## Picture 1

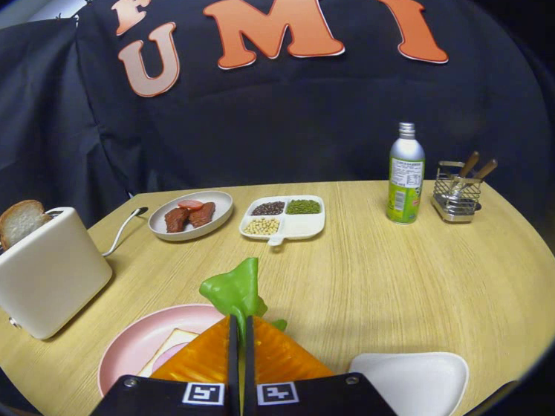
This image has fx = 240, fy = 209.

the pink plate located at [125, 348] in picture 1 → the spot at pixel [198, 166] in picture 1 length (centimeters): 78.3
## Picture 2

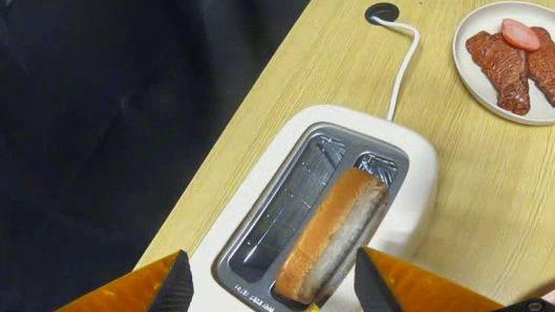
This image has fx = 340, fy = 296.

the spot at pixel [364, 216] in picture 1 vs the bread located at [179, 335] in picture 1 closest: bread located at [179, 335] in picture 1
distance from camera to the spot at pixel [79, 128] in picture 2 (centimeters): 65.4
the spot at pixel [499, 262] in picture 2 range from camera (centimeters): 28.7
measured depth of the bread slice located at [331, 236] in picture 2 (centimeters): 16.8
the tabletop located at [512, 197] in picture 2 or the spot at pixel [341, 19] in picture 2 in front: tabletop located at [512, 197] in picture 2
